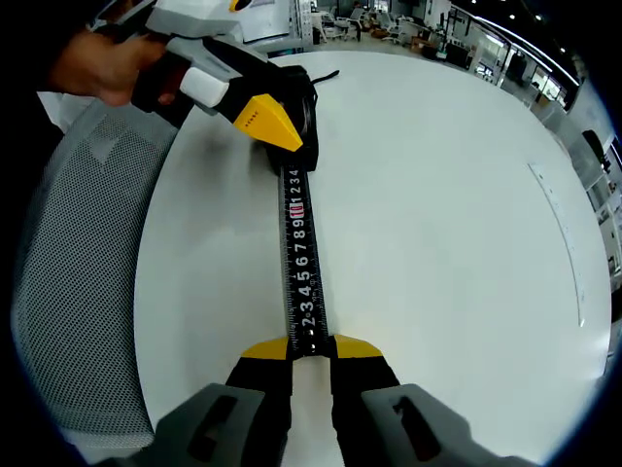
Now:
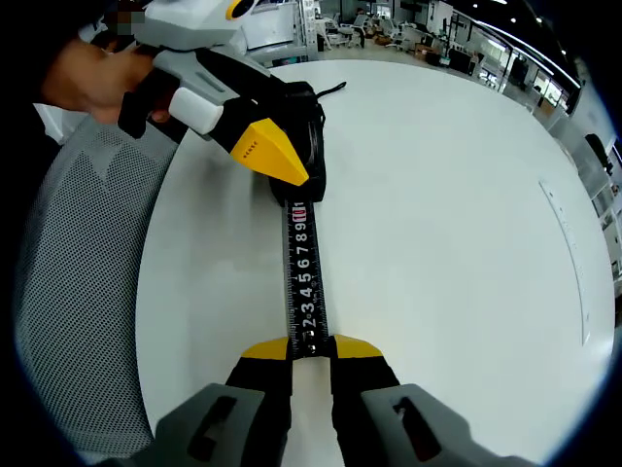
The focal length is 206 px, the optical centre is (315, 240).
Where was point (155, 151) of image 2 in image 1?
[157, 136]
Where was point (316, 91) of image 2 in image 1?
[310, 77]
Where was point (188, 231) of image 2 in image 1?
[187, 206]
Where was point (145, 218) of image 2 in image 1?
[144, 204]
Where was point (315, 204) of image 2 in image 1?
[309, 178]
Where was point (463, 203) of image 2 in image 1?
[452, 181]
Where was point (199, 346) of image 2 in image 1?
[195, 315]
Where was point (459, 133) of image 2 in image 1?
[450, 120]
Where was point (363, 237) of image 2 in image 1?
[355, 208]
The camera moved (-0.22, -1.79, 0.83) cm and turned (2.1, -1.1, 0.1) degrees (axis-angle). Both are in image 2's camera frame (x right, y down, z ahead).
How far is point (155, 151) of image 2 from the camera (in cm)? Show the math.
Match in image 1: (157, 136)
Lens distortion: too large to triangulate
Depth ≈ 21.8 cm
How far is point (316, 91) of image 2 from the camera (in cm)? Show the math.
Match in image 1: (310, 77)
Lens distortion: too large to triangulate
Depth ≈ 26.7 cm
